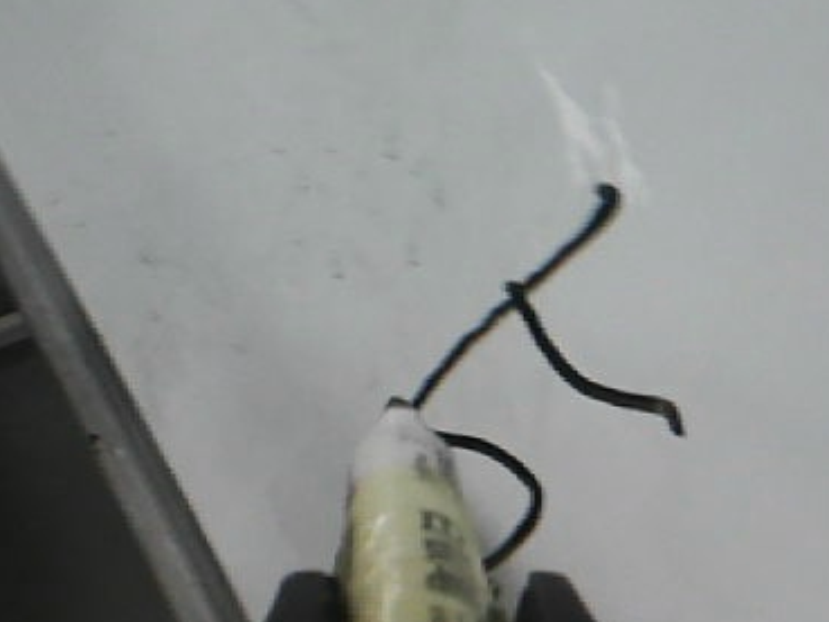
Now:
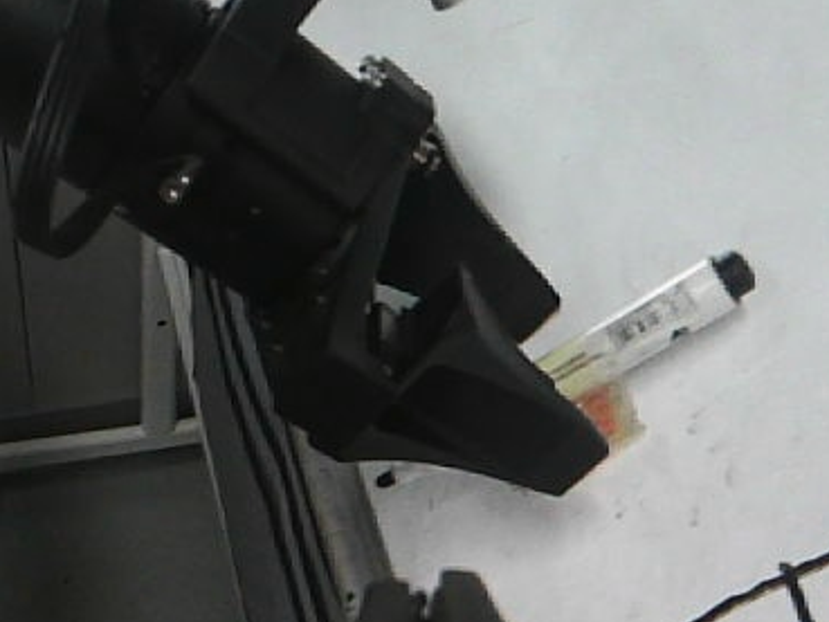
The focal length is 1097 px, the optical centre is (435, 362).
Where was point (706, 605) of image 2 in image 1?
[442, 352]
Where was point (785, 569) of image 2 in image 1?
[512, 289]
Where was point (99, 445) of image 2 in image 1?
out of view
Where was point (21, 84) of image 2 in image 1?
moved
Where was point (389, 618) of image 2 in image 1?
on the gripper
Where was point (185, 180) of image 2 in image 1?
moved
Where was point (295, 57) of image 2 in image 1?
moved
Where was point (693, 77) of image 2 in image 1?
out of view
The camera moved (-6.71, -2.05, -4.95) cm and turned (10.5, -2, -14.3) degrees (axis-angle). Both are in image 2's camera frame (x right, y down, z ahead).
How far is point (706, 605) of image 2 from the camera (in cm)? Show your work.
In image 1: (442, 352)
Lens distortion: small
Corrected for the turn = (442, 352) rotated by (-10.5, 2, 14.3) degrees = (457, 560)
Parallax in x = 457 − 706 = -249 px
Pixels from centre = 457 − 435 = 22 px
Depth = (focal length × move right − pixels from centre × move ahead) ÷ parallax = (1097 × (-6.71) − 22 × (-4.95)) ÷ (-249) = (-7360.87 − (-108.9)) ÷ (-249) = -7251.97 ÷ (-249) = 29.1 cm
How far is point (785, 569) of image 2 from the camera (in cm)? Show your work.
In image 1: (512, 289)
Lens distortion: small
Corrected for the turn = (512, 289) rotated by (-10.5, 2, 14.3) degrees = (542, 515)
Parallax in x = 542 − 785 = -243 px
Pixels from centre = 542 − 435 = 107 px
Depth = (focal length × move right − pixels from centre × move ahead) ÷ parallax = (1097 × (-6.71) − 107 × (-4.95)) ÷ (-243) = (-7360.87 − (-529.65)) ÷ (-243) = -6831.22 ÷ (-243) = 28.1 cm
